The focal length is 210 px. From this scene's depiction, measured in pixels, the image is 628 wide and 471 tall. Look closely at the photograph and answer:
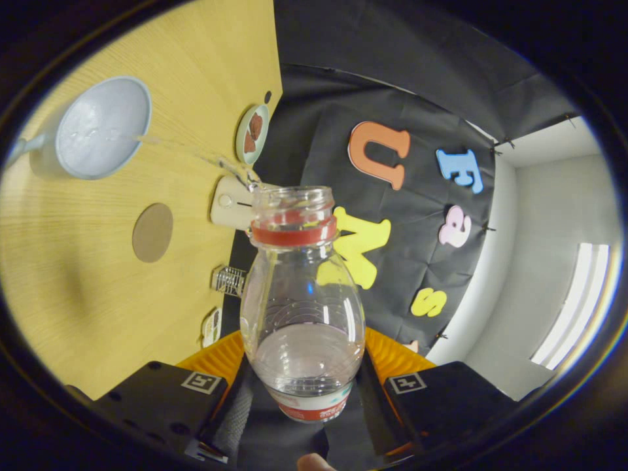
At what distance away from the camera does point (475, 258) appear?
106.7 centimetres

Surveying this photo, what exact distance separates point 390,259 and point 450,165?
0.707 m

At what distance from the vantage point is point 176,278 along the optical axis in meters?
0.359

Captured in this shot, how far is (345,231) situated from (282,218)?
0.807 meters

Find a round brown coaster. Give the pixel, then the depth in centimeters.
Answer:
(152, 232), 26.3 centimeters

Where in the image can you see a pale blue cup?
(100,127)

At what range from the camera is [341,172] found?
84.7cm

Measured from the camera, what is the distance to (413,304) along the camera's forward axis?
1015mm

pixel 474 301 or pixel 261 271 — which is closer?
pixel 261 271

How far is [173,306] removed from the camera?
0.349 meters

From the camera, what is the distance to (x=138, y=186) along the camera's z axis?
207 millimetres

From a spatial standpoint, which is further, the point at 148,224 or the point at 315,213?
the point at 148,224

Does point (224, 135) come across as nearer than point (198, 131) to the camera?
No

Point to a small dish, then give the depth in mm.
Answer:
(252, 134), 544 mm

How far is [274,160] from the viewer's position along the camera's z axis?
77.8 cm

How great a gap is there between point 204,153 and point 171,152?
0.355 ft

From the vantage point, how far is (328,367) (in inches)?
3.20

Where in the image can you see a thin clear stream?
[188,152]

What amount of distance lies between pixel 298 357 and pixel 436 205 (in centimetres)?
112.0

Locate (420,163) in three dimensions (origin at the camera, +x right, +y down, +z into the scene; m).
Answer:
(0.535, -0.417, 0.921)

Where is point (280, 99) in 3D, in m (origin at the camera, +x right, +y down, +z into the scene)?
(-0.137, -0.694, 0.756)
